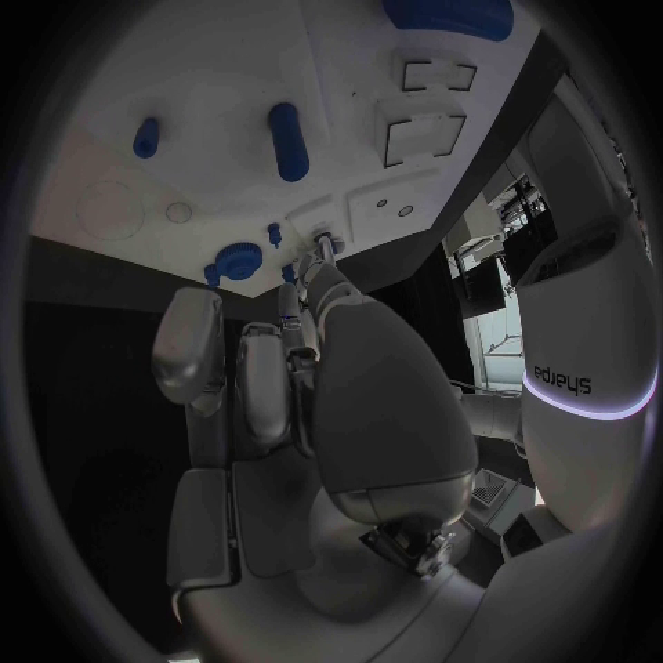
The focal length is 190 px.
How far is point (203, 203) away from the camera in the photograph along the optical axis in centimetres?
10.6

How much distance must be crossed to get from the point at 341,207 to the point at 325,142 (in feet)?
0.306

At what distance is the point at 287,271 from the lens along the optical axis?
11.37 inches

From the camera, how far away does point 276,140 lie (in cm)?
7.1

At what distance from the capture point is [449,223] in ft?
0.993

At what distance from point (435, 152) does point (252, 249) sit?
20.4 cm

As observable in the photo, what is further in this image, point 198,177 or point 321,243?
point 321,243

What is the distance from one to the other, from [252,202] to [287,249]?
3.95 inches

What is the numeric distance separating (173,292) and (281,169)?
0.860 ft

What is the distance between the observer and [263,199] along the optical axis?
0.146 meters

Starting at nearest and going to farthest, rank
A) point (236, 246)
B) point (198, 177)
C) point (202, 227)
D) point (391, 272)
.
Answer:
point (198, 177), point (202, 227), point (236, 246), point (391, 272)

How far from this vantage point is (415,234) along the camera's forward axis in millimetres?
319

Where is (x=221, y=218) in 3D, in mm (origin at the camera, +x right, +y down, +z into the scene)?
(-99, -85, 146)

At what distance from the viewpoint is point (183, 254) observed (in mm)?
162

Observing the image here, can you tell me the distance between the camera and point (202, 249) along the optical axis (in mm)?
171

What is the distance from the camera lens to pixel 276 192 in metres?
0.145

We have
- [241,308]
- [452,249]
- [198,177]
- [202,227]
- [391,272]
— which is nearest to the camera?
[198,177]

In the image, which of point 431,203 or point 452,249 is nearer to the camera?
point 431,203

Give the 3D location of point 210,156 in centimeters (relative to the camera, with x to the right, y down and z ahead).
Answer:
(-6.9, -8.3, 7.8)

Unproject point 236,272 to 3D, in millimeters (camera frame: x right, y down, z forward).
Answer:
(-111, -58, 208)

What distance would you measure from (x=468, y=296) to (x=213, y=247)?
5.525 feet

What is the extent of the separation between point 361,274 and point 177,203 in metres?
0.425

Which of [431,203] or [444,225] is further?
[444,225]
